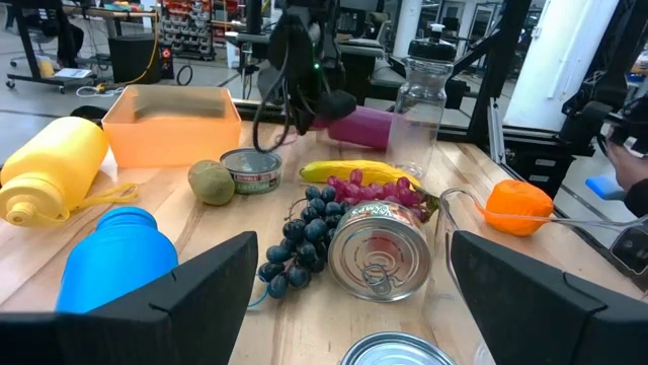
which way to nudge the arm for the bottle near x=421, y=97, left or right right
Left/right offset of the orange bin near x=169, y=137 with respect to the end effector (centimeters)? left: 23.5 centimeters
How much higher or lower than the tool line is the bottle near x=421, y=97, as seen by the wrist camera (centimeters)? up: 1.2 centimeters
What is the depth gap between the gripper fingertips and the kiwi near x=210, y=177, along the approach direction only (centimeters)? 27.2 centimeters
How big is the gap between the gripper tips and the banana near x=379, y=172 (centimeters)? 36.4 centimeters
How far to go forward till I'm level with the orange bin near x=169, y=137 (centimeters)? 36.3 centimeters
